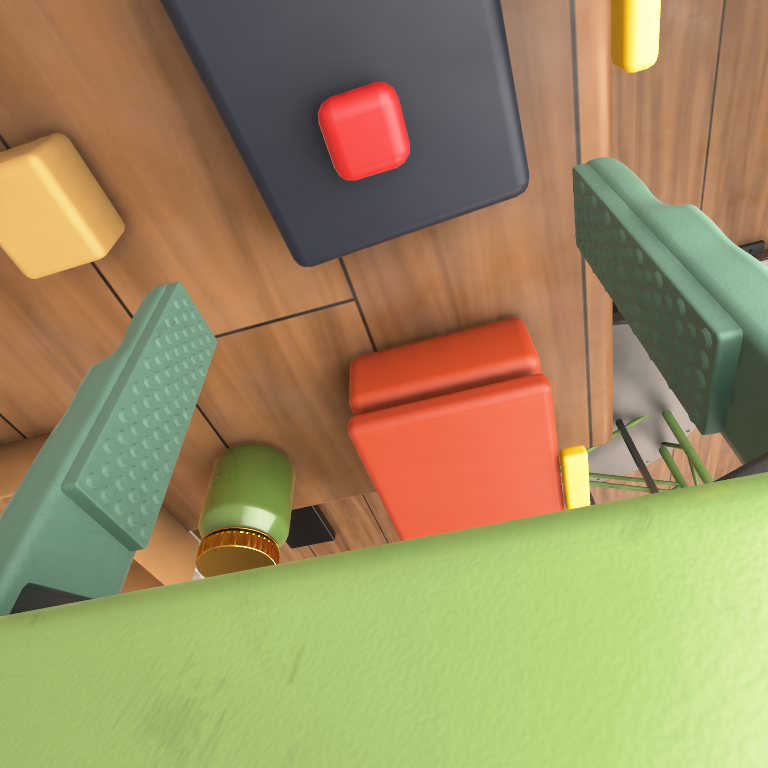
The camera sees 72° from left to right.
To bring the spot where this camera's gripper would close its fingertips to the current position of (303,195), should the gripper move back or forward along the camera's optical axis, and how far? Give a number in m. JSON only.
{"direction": "forward", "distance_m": 0.096}

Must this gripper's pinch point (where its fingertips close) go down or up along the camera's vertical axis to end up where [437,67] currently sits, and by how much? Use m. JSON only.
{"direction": "up", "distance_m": 0.091}

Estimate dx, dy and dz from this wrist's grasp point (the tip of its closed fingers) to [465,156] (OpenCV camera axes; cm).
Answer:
(3.8, -6.6, 8.7)

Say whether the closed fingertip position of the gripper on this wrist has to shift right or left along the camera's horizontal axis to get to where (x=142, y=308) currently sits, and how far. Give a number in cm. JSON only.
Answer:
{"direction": "left", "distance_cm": 6.0}

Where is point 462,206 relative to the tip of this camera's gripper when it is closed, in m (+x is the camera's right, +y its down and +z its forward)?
(0.038, -0.050, 0.102)

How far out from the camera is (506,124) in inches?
8.74

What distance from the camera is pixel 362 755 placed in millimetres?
38

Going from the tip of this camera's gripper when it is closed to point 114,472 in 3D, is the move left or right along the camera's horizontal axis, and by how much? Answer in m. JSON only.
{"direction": "left", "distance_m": 0.049}

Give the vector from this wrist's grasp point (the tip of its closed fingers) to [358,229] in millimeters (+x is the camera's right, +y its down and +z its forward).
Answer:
(-10, -41, 108)

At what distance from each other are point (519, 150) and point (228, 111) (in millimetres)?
124

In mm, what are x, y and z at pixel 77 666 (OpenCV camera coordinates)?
(-29, 27, 50)

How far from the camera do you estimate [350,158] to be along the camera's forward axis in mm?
207

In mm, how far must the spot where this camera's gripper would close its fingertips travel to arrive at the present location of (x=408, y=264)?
182

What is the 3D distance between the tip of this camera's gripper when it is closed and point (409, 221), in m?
0.116

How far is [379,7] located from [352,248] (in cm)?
9.7

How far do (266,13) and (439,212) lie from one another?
10.3 centimetres

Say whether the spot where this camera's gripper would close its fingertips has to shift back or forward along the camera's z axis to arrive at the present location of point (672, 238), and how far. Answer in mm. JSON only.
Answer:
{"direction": "back", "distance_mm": 49}

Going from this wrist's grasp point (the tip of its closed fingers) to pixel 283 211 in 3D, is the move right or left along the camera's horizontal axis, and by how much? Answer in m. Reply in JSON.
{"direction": "left", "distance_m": 0.044}

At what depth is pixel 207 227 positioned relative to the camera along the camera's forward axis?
299 millimetres

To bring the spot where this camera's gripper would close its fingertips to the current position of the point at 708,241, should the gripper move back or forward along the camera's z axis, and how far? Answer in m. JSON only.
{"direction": "back", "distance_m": 0.052}
